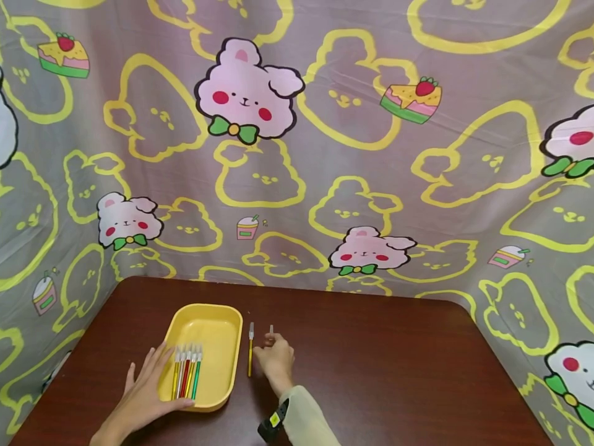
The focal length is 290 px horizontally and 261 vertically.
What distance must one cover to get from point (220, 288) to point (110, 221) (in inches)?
14.56

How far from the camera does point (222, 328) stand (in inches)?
26.02

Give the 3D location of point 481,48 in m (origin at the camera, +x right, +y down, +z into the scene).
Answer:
(0.257, -0.273, 0.449)

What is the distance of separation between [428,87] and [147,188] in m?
0.598

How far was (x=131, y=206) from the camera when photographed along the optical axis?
0.692m

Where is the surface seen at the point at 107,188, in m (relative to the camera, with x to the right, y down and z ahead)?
(-0.445, -0.090, 0.635)

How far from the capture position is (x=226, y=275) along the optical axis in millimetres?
832

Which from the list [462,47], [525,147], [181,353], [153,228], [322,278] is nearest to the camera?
[462,47]

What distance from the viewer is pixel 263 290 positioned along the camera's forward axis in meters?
0.857

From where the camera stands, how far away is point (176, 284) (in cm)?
83.6

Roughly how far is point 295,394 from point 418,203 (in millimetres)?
458

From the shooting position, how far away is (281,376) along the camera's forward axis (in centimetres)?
51.0

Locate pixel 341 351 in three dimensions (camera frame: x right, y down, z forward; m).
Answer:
(0.104, 0.338, 0.712)

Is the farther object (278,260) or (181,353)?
(278,260)

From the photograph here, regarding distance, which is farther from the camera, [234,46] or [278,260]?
[278,260]

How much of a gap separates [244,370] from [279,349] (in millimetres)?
142

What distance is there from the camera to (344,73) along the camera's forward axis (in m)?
0.498

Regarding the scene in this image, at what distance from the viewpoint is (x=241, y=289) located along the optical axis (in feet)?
2.809

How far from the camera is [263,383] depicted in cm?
62.7

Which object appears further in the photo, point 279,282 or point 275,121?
point 279,282

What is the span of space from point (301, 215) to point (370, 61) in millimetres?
348

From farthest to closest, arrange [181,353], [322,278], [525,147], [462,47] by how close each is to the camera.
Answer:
1. [322,278]
2. [181,353]
3. [525,147]
4. [462,47]

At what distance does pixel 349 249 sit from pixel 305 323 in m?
0.242
